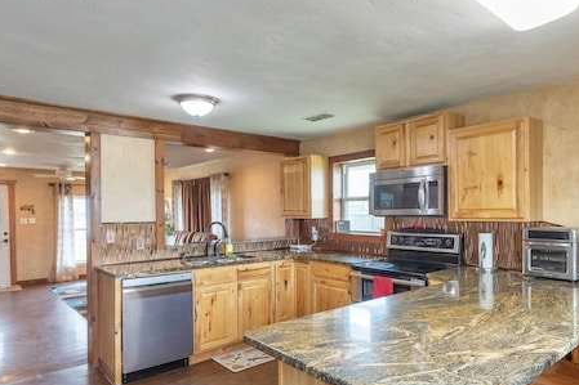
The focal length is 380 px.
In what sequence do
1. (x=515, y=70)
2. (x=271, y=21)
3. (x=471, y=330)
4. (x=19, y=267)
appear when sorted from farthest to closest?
(x=19, y=267) → (x=515, y=70) → (x=271, y=21) → (x=471, y=330)

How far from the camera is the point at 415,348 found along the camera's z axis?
136 centimetres

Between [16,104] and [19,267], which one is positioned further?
[19,267]

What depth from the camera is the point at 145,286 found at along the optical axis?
325cm

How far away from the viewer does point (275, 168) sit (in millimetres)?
5849

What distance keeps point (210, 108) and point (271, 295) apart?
210cm

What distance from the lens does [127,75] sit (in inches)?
104

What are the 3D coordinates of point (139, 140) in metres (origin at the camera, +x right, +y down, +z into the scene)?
(-1.47, -0.50, 3.87)

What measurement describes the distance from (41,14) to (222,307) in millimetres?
2771

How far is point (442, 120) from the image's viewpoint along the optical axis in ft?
10.5

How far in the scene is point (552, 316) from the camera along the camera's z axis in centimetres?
174

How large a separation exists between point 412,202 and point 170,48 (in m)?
2.37

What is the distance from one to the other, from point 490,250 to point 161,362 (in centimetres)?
292

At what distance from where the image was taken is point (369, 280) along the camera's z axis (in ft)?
11.3

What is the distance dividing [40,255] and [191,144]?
5.44 meters

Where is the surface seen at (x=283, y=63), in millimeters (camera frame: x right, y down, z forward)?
(-34, -805, 2434)

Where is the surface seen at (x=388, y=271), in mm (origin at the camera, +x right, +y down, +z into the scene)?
(859, 678, 3242)

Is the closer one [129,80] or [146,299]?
[129,80]

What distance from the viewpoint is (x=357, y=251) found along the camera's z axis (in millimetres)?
4342

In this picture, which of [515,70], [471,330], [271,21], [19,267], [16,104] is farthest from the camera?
[19,267]

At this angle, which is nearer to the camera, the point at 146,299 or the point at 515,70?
the point at 515,70

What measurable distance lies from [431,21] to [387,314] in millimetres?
1438

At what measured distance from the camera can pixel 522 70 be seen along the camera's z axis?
98.8 inches
